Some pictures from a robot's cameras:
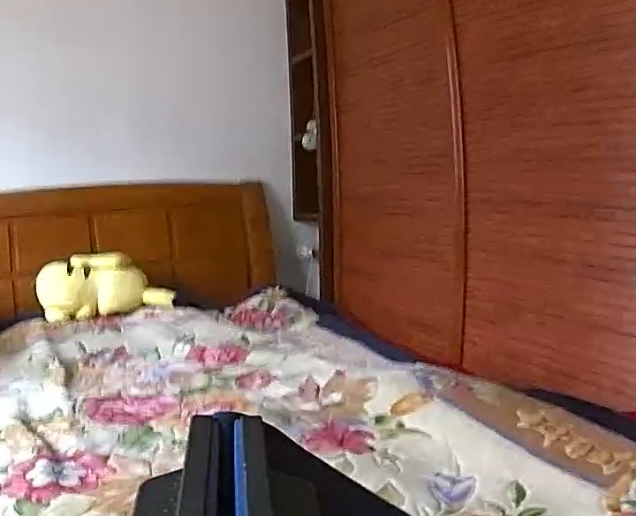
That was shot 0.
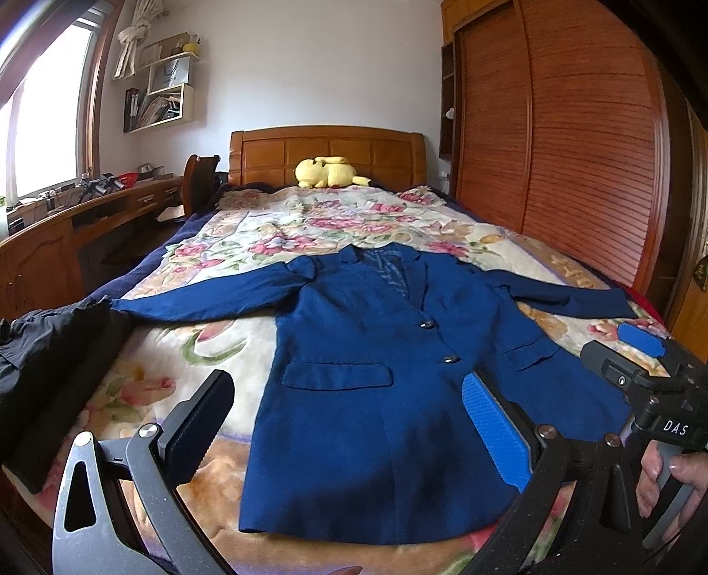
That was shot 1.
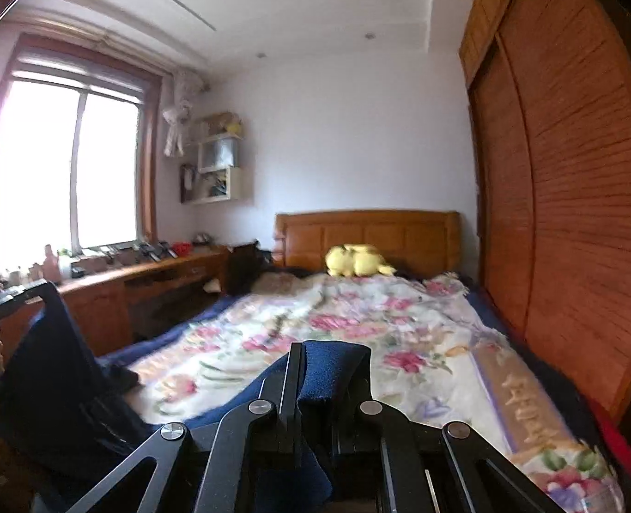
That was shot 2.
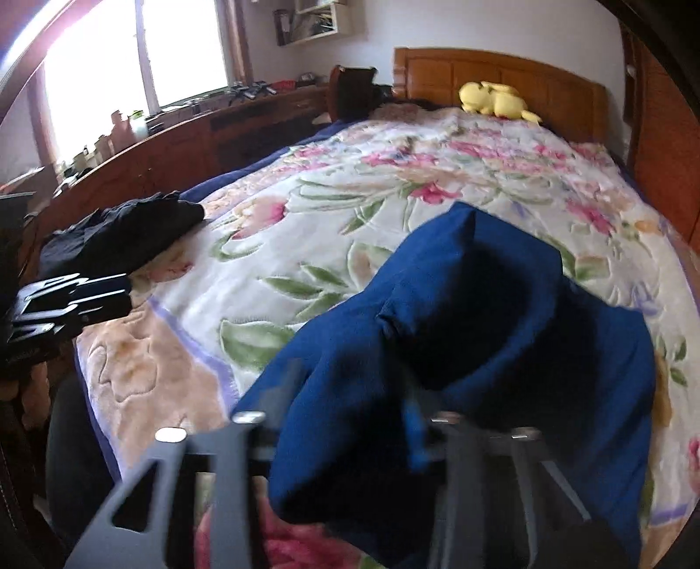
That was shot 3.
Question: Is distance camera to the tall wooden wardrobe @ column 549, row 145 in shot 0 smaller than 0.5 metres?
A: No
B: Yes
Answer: A

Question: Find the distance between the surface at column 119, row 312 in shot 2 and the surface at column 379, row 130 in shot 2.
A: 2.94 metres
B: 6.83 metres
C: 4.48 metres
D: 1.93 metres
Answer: D

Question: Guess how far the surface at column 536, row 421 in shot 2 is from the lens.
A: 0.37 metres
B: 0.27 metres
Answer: A

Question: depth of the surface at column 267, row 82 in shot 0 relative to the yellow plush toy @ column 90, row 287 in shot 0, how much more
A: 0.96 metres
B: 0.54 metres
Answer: B

